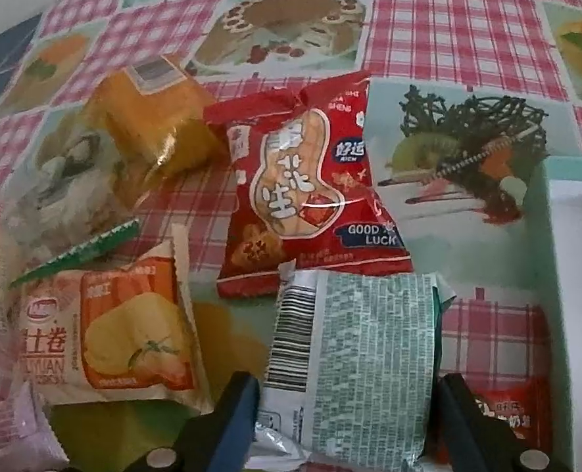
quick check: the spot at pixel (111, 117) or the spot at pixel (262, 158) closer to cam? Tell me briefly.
That's the spot at pixel (262, 158).

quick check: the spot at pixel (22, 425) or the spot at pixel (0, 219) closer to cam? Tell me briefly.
That's the spot at pixel (22, 425).

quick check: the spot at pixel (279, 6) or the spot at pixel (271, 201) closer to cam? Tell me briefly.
That's the spot at pixel (271, 201).

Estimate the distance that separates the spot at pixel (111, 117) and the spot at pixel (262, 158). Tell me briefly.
About 3.9 in, straight-line.

